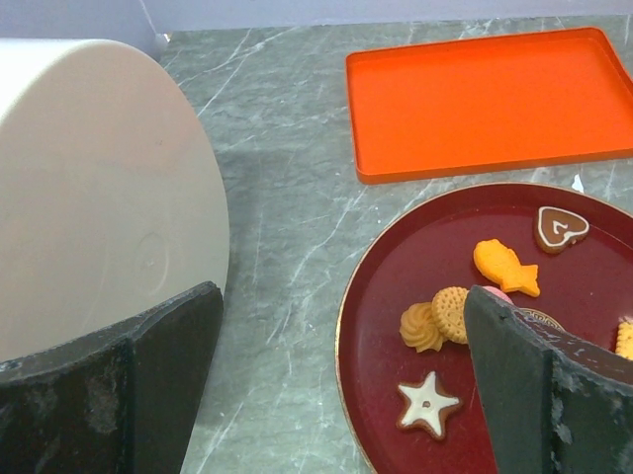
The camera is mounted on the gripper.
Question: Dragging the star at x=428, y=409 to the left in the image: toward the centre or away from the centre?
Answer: toward the centre

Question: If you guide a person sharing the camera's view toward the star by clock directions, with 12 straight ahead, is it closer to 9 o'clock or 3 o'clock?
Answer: 3 o'clock

